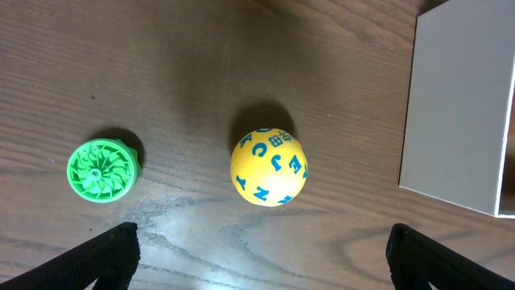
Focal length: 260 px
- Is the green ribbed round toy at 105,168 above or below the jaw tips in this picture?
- above
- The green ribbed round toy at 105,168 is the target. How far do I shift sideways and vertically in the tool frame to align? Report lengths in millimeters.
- left: 121 mm and down: 34 mm
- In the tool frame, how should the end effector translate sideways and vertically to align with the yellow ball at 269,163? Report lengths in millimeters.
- right: 8 mm and down: 26 mm
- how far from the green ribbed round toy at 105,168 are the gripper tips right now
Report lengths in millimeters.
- 164 mm
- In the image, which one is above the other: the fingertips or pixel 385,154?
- pixel 385,154
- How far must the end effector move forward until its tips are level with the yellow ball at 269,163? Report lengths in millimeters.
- 99 mm
